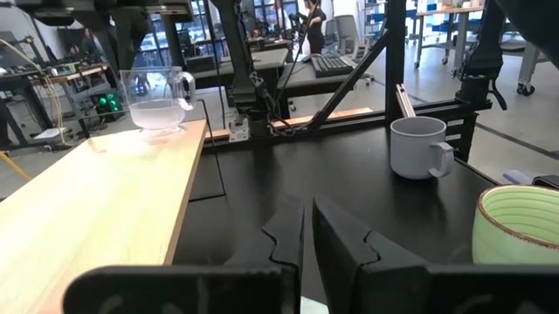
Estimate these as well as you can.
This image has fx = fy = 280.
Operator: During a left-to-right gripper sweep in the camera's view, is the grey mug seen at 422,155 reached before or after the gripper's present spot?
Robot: After.
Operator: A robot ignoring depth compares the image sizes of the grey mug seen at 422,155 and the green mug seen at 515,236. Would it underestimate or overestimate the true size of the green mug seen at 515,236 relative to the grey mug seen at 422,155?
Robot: Overestimate.
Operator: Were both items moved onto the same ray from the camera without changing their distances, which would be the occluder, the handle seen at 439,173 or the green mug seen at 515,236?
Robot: The green mug.
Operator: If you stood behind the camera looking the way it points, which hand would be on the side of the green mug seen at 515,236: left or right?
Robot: Right.
